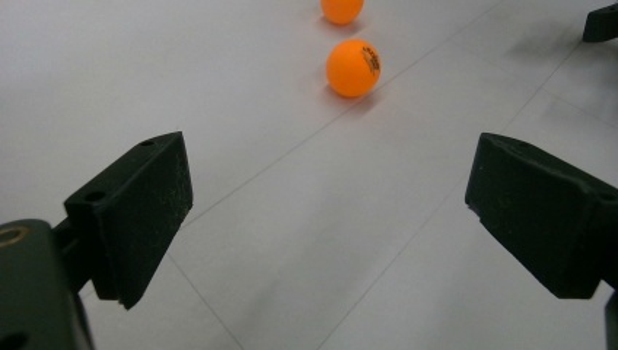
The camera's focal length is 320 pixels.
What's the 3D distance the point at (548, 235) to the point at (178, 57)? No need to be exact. 11 in
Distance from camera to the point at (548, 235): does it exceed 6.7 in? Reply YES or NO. NO
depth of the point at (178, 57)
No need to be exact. 10 in
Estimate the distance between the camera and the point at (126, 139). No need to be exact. 8 in
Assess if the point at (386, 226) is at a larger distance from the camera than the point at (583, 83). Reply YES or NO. NO
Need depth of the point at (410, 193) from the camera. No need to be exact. 8 in
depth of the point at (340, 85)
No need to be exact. 9 in
